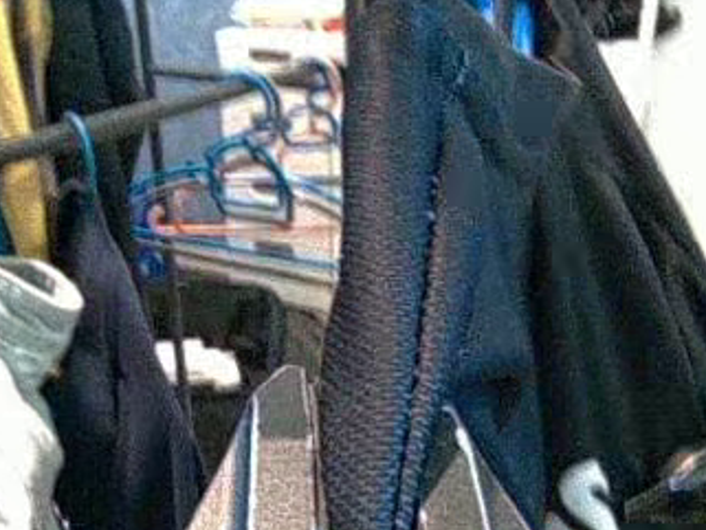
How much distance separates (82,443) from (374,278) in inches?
22.08

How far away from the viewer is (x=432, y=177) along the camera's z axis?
0.10m

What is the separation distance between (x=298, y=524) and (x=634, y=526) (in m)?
0.27

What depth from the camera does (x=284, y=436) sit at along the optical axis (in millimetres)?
83

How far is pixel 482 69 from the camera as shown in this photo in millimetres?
121

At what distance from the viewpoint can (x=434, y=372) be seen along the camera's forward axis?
3.35 inches

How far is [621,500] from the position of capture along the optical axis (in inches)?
12.19

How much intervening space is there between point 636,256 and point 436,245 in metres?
0.23

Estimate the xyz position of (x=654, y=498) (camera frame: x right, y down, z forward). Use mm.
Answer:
(100, 78, 307)

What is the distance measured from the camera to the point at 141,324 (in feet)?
2.01

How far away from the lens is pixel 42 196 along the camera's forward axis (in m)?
0.65

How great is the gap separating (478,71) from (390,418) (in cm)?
5.7

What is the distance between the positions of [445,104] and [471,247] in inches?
0.84

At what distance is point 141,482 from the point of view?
1.932 feet

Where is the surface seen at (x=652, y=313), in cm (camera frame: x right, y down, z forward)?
(9.9, 1.6, 30.6)

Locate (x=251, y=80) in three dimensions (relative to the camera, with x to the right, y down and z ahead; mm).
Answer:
(-86, -157, 749)

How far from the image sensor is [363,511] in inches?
3.06
